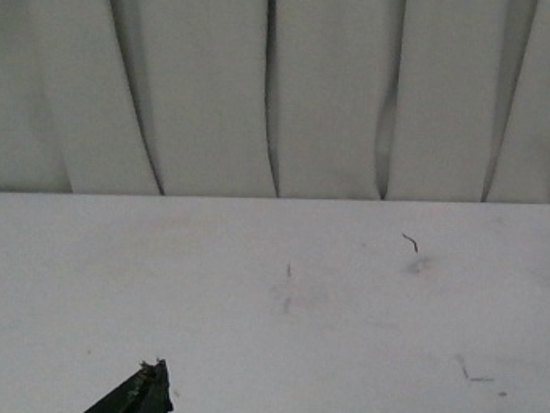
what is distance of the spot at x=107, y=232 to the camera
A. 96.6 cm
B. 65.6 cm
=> B.
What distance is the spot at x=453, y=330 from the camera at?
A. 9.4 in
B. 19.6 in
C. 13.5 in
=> B.
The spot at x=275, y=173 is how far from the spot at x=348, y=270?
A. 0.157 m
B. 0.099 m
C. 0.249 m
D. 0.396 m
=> A.
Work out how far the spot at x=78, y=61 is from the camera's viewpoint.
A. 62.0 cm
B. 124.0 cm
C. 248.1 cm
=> A.
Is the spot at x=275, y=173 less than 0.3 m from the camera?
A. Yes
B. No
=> B.
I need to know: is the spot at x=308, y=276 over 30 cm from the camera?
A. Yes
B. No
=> A.
